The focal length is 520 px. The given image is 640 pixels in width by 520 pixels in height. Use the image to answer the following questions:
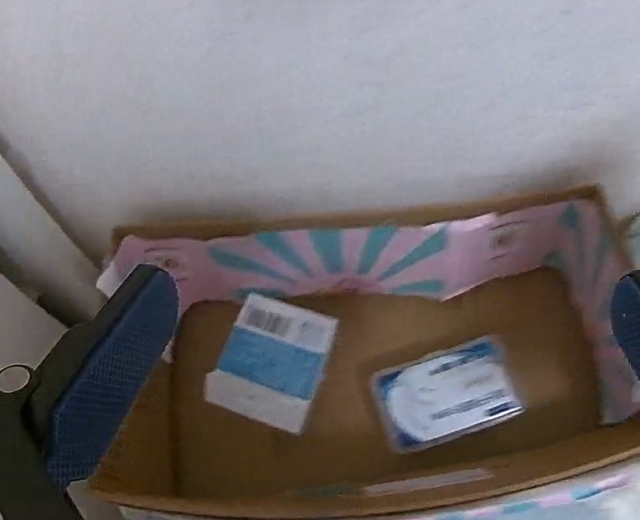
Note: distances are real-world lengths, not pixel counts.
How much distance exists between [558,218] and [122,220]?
262 mm

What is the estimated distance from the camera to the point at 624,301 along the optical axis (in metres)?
0.090

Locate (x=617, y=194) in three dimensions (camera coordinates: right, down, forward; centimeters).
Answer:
(19.4, -3.7, 29.6)

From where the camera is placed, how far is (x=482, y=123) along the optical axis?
24.1cm

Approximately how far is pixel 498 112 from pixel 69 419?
229 millimetres

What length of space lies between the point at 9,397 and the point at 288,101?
0.598ft

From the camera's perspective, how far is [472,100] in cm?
22.8

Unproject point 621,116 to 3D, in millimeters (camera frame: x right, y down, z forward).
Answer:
(166, -74, 242)

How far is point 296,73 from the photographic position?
0.687ft

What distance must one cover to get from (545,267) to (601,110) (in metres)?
0.132

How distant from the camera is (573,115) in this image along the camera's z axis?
239 mm

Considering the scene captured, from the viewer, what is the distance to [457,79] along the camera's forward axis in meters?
0.218

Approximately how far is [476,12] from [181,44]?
0.406 ft

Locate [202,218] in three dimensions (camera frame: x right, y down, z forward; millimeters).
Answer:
(-66, -21, 285)

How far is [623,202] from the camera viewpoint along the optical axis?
0.995 ft

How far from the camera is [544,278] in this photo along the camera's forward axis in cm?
33.7

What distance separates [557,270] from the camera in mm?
334
